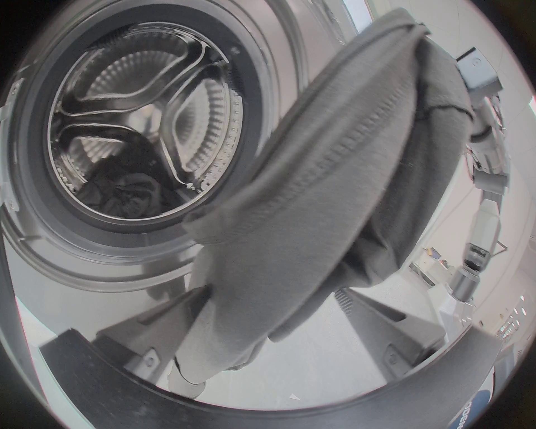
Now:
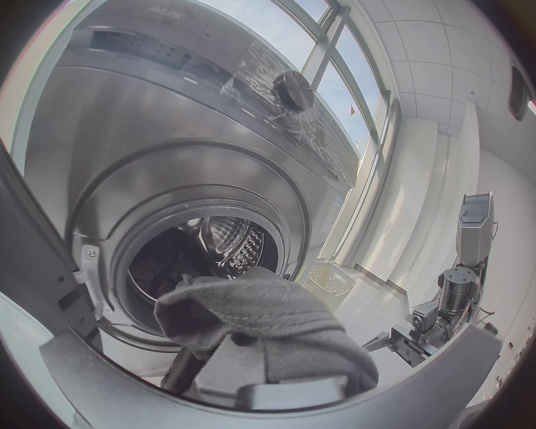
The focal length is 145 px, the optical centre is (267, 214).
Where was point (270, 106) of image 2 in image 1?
out of view
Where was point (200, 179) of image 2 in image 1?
out of view
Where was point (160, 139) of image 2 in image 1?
out of view
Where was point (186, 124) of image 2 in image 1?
out of view
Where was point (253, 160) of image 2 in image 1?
out of view
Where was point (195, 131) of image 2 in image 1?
out of view
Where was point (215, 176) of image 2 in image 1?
out of view
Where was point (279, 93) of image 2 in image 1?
out of view
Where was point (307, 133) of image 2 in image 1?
out of view
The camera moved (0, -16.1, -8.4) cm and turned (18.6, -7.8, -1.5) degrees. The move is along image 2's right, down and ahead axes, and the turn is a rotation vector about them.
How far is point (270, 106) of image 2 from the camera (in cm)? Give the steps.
Same point in image 1: out of view, so can't triangulate
Depth by eye: about 14.5 cm
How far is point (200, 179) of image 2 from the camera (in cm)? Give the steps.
Same point in image 1: out of view, so can't triangulate
Depth by eye: about 15.3 cm
